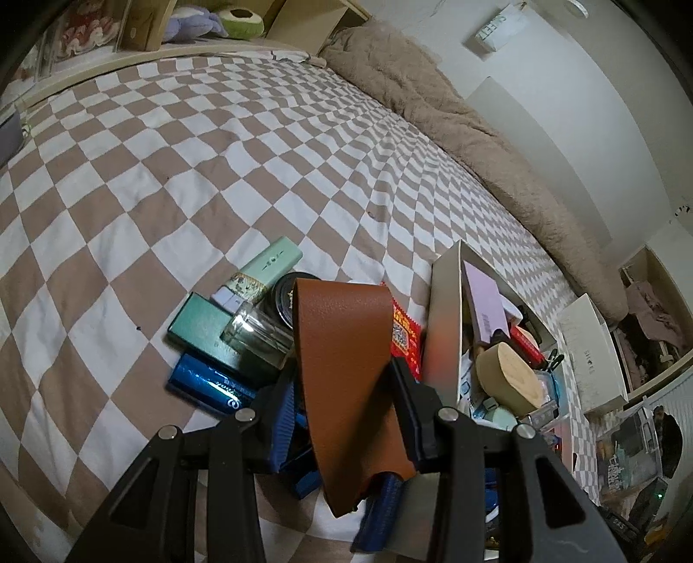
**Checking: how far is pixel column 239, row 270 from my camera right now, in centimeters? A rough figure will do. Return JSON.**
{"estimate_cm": 17}

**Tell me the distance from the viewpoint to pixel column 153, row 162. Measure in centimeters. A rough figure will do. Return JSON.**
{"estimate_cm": 16}

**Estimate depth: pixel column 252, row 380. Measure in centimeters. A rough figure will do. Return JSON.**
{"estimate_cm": 13}

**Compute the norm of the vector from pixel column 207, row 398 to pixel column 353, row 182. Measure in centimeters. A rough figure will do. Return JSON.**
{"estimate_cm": 31}

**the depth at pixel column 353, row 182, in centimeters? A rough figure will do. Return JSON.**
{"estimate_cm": 33}

